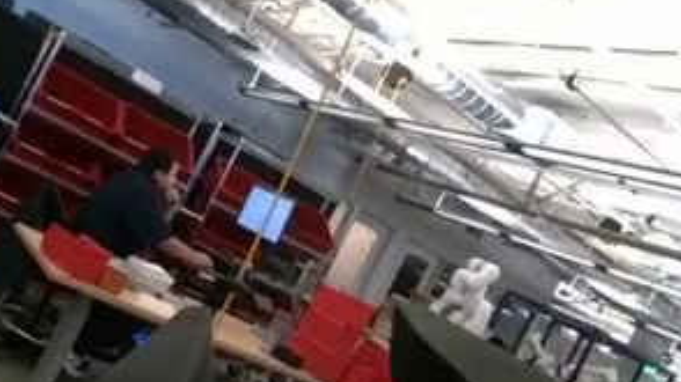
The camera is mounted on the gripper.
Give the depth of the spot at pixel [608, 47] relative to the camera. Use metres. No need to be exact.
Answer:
about 4.27 metres
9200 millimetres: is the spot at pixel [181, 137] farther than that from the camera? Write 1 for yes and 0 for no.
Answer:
0
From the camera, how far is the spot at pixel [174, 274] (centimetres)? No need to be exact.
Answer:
about 309 centimetres
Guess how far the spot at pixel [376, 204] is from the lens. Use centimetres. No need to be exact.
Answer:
about 529 centimetres
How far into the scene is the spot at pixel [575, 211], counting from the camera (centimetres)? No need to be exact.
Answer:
about 534 centimetres
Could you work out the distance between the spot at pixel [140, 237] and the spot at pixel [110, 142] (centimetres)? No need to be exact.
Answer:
about 108 centimetres
